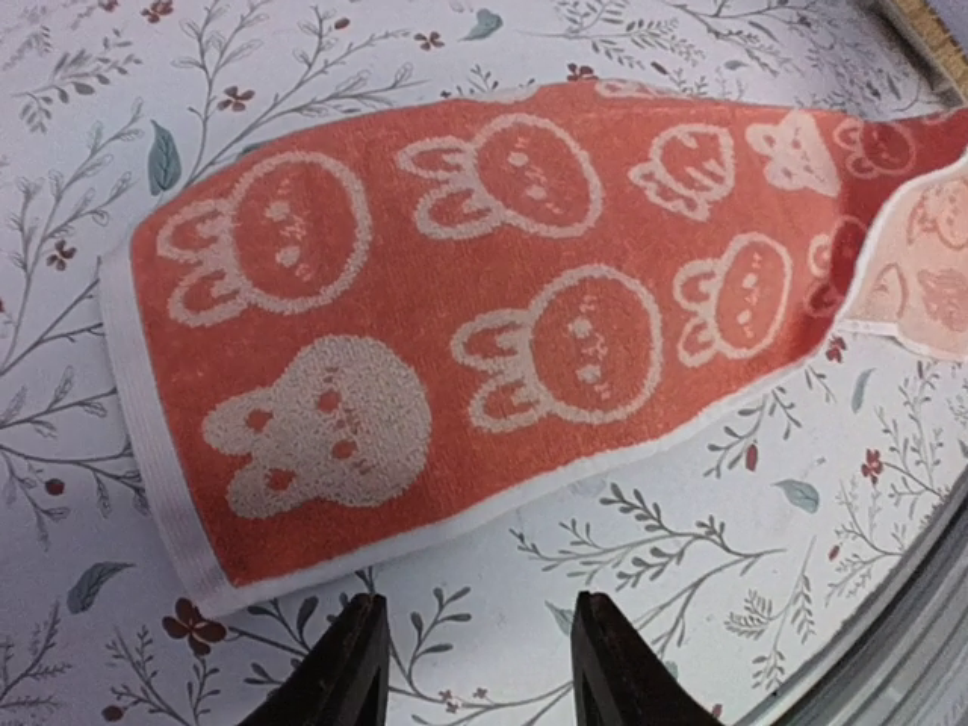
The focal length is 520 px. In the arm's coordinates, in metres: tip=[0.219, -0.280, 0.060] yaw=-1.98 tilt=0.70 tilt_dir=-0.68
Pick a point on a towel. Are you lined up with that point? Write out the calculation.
Towel: at (418, 318)
Spot straight below the gripper: (440, 567)
Error right in the picture ≈ -0.009 m
Error up in the picture ≈ 0.074 m
Picture right, in the arm's axes = (cos(yaw), sin(yaw)) = (cos(-1.98), sin(-1.98)) = (-0.398, -0.917)
Picture up, in the arm's axes = (-sin(yaw), cos(yaw)) = (0.917, -0.398)
Move = error right × picture right + error up × picture up = -0.009 × (-0.398, -0.917) + 0.074 × (0.917, -0.398) = (0.071, -0.021) m
Target = tip + move = (0.219, -0.280) + (0.071, -0.021) = (0.290, -0.301) m
Length of the move = √(0.071² + (-0.021)²) = 0.074 m
Lined up (within 0.02 m)? 0.074 ≥ 0.02, so no
